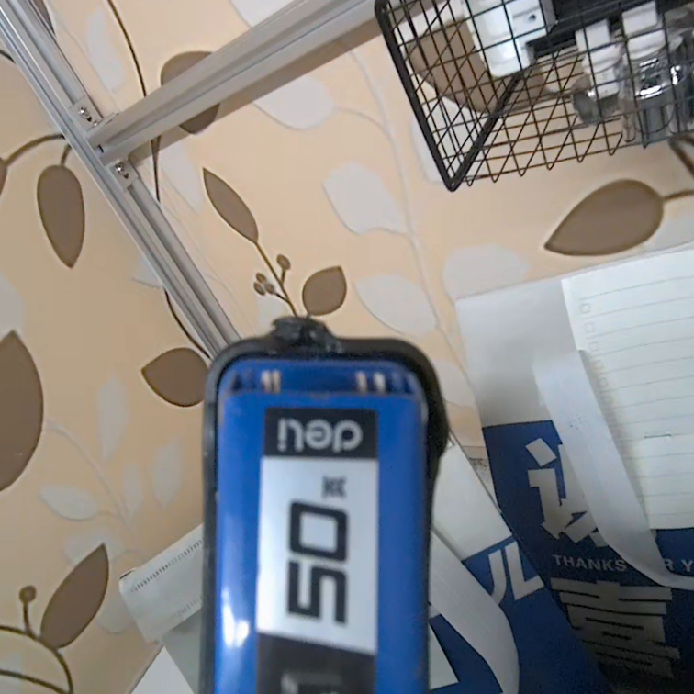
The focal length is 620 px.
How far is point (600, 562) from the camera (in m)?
0.37
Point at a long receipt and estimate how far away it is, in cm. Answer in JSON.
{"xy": [643, 307], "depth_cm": 31.2}
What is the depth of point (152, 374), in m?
0.77
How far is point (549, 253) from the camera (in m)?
0.49
